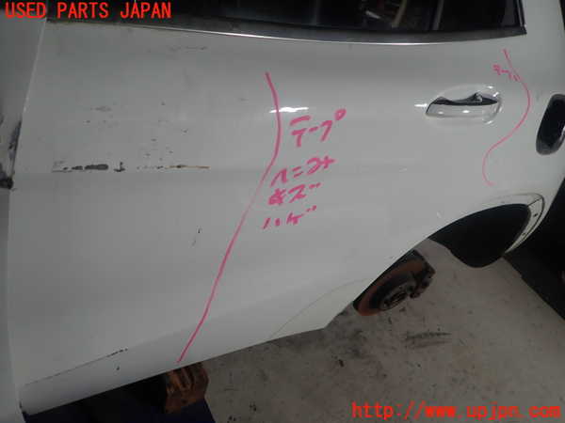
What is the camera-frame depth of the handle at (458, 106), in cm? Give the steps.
Edge pixels: (428, 104), (500, 106)
Physical span across the view ≈ 12.9 cm
Span in pixels = √((500 − 428)² + (106 − 104)²) = 72 px
Focal length ≈ 410 px
Depth = focal length × physical span ÷ span in pixels = 410 × 12.9 ÷ 72 = 73.5 cm
